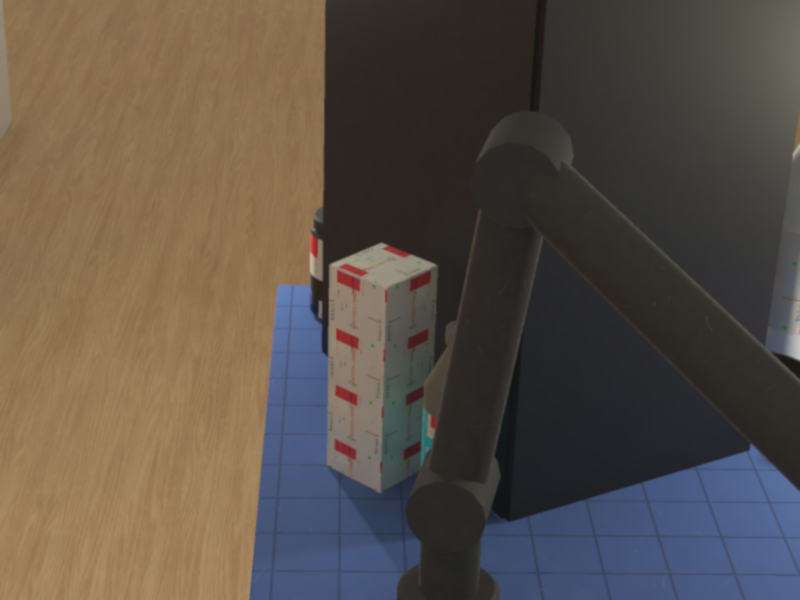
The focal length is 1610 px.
From where the picture was taken, the box at pixel column 379, row 363 is about 5 ft away.
From where the picture was taken, the spot at pixel column 22, row 469 is about 9 ft away.
From where the picture was taken, the spot at pixel column 313, row 97 is about 14 ft away.
From where the picture was taken, the spot at pixel column 318, row 49 is about 16 ft away.
From where the picture was taken, the spot at pixel column 650, row 109 is about 4 ft away.
From where the picture was taken, the spot at pixel column 785, row 255 is about 5 ft away.
